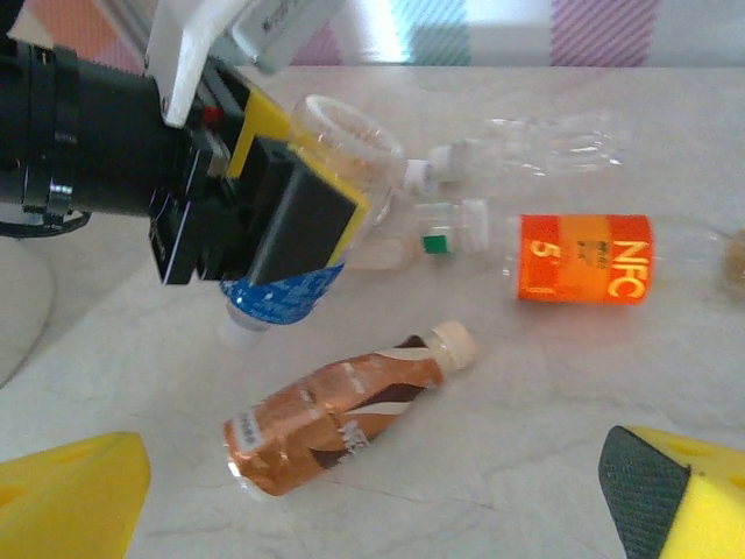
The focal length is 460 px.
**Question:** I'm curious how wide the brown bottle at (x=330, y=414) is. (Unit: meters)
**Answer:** 0.054 m.

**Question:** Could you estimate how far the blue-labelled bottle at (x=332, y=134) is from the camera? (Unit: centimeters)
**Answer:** 23.1 cm.

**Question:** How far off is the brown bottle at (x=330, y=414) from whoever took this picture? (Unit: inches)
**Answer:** 10.4 in.

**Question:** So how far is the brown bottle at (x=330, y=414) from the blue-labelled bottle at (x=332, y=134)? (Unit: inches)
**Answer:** 6.1 in.

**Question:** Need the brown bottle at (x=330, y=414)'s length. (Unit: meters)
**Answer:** 0.166 m.

